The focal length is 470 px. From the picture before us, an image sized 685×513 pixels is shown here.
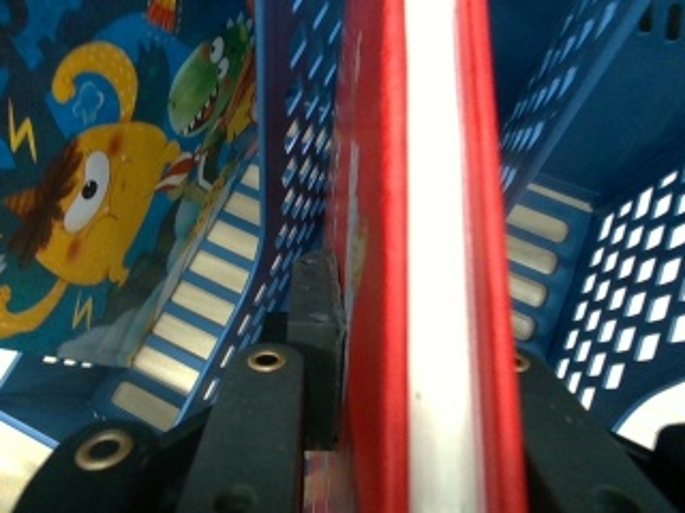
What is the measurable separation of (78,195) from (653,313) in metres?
0.24

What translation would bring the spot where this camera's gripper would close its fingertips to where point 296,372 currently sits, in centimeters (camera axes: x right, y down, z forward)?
(-1.0, 1.0, -4.0)

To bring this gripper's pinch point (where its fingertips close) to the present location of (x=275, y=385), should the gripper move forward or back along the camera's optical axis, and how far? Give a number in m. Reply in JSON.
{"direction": "back", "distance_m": 0.044}

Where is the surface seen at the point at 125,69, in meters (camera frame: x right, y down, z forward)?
(-0.085, -0.073, 0.176)

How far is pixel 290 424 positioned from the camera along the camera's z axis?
0.06 metres

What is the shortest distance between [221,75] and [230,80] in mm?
11

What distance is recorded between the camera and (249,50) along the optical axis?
267mm

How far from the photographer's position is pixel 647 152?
0.26 m

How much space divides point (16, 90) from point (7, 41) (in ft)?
0.05

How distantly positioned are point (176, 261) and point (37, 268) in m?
0.11

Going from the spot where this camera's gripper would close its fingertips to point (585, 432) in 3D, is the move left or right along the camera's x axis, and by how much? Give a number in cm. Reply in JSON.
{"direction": "right", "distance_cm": 2.8}

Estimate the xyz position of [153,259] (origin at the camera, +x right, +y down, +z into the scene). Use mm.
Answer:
(-106, 2, 254)

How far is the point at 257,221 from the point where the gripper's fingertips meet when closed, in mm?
214

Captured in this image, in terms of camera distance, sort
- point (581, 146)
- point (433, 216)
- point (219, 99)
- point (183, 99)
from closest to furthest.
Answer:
1. point (433, 216)
2. point (183, 99)
3. point (219, 99)
4. point (581, 146)

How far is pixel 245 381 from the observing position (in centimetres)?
7.0

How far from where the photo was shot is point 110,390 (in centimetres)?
27.9

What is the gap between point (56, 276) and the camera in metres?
0.18

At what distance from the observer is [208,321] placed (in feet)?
0.96

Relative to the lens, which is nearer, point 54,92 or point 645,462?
point 645,462

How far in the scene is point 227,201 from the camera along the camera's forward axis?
1.047 ft

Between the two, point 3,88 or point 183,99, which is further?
point 183,99

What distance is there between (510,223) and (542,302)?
0.182 feet

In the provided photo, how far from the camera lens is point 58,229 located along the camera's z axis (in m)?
0.17

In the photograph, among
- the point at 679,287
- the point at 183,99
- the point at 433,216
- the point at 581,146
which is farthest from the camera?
the point at 581,146

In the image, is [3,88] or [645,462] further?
[3,88]

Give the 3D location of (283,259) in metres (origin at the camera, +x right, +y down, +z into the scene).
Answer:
(-0.031, 0.002, 0.245)

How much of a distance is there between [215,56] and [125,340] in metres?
0.17
